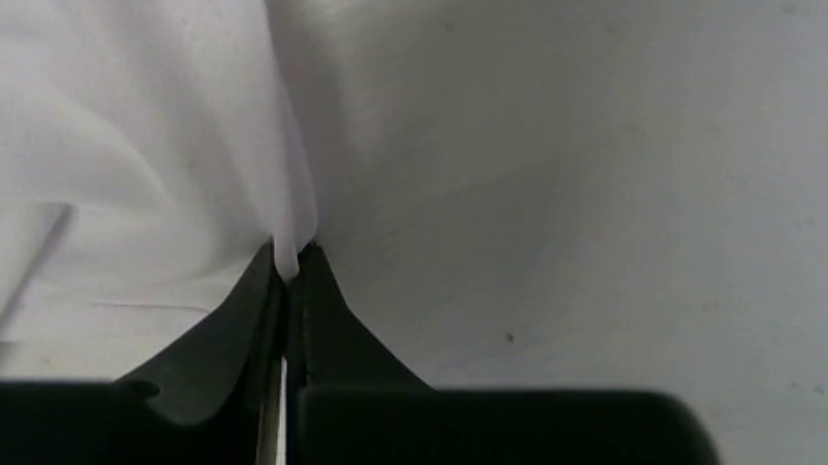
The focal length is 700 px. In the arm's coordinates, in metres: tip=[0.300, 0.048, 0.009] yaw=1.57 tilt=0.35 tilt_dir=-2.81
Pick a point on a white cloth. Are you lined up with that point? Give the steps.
White cloth: at (13, 48)
Where the gripper would land: (295, 262)
Offset right in the picture ≈ -0.051 m
Offset up in the picture ≈ 0.047 m
Picture right, in the arm's axes = (cos(yaw), sin(yaw)) = (cos(1.57), sin(1.57)) = (0.001, 1.000)
Picture up, in the arm's axes = (-sin(yaw), cos(yaw)) = (-1.000, 0.001)
Move = offset right × picture right + offset up × picture up = -0.051 × (0.001, 1.000) + 0.047 × (-1.000, 0.001) = (-0.047, -0.051) m
New position = tip + move = (0.300, 0.048) + (-0.047, -0.051) = (0.253, -0.003) m
Length of the move = √((-0.047)² + (-0.051)²) = 0.069 m
Lined up (within 0.02 m)? 0.069 ≥ 0.02, so no
